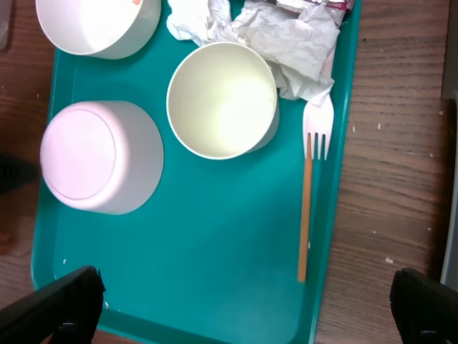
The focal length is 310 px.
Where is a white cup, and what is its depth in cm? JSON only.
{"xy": [103, 29], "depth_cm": 32.1}
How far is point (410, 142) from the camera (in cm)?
25.4
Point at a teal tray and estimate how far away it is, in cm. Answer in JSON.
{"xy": [195, 257], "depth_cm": 29.8}
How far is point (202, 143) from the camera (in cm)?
22.9
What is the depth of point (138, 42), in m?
0.297
